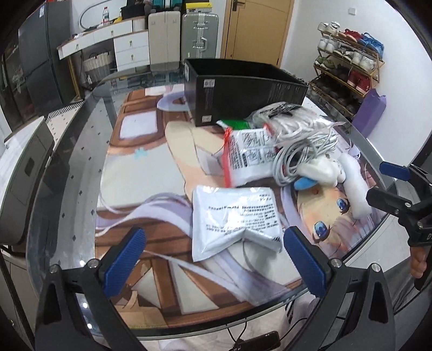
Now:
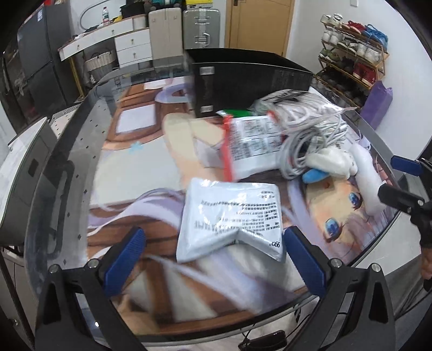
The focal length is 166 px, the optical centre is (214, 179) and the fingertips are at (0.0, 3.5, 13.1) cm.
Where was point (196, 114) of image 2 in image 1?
[196, 123]
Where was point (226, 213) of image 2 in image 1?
[231, 216]
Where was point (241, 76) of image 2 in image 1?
[240, 89]
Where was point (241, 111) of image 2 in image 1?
[239, 122]
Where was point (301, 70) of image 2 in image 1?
[297, 84]
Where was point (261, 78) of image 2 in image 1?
[258, 91]
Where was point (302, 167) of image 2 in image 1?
[294, 175]
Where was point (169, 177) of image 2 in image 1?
[173, 183]
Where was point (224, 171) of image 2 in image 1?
[224, 178]
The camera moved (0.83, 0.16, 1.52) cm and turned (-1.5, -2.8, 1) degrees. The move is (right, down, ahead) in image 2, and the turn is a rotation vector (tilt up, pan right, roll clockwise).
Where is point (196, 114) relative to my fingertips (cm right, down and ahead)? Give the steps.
Match in image 1: (196, 123)
Lens distortion: small
Corrected for the turn = (196, 123) rotated by (1.5, 2.8, -1) degrees = (203, 119)
Shift in x = 203 - 196 = 7 px, too small to triangulate
Depth by eye ~ 19.4 cm
Right of the camera ~ -2.3 cm
Down from the camera ~ -8.0 cm
Offset = (right, down, depth) - fingertips = (-2.3, -8.0, 19.4) - (0.0, 3.5, 13.1) = (-2.3, -11.5, 6.3) cm
Between the fingers? no
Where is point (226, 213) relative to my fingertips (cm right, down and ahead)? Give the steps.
Match in image 1: (231, 216)
Lens distortion: too large to triangulate
Depth by eye ~ 11.5 cm
Right of the camera = (x - centre x) * depth / focal length = (226 - 214) * 11.5 / 166 = 0.8 cm
Down from the camera = (y - centre y) * depth / focal length = (213 - 179) * 11.5 / 166 = 2.4 cm
Offset = (right, down, depth) - fingertips = (0.8, 2.4, 11.5) - (0.0, 3.5, 13.1) = (0.8, -1.1, -1.6) cm
Between the fingers? maybe
